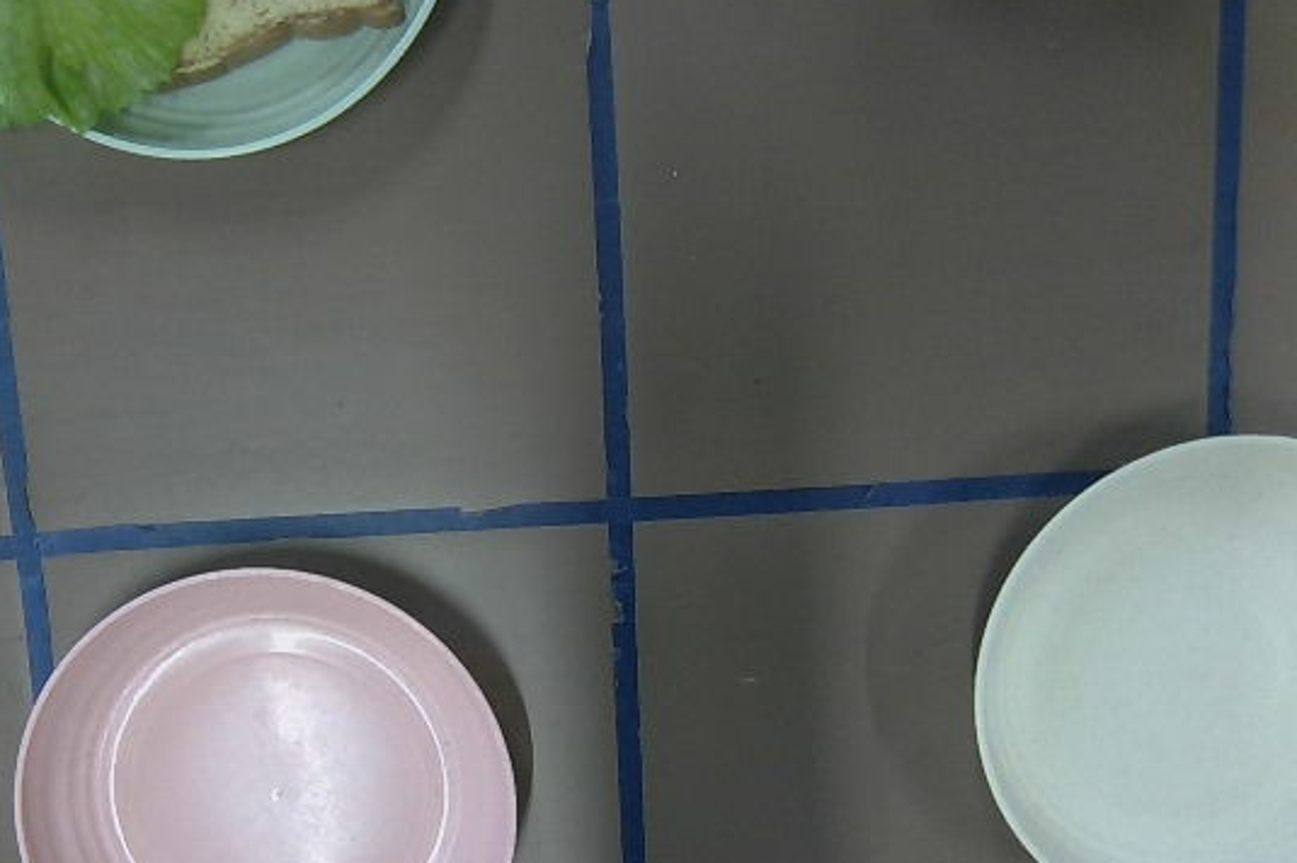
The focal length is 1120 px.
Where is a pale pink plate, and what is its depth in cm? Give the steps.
Location: (267, 806)
Edges: (22, 745), (511, 859)
Size in the image = √((511 − 22)² + (859 − 745)²) = 502 px
True size ≈ 20.4 cm
Depth = focal length × true size / size in the image = 1120 × 20.4 / 502 = 45.5 cm
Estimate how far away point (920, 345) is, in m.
0.452
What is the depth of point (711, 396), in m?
0.456
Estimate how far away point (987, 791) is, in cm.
47.8
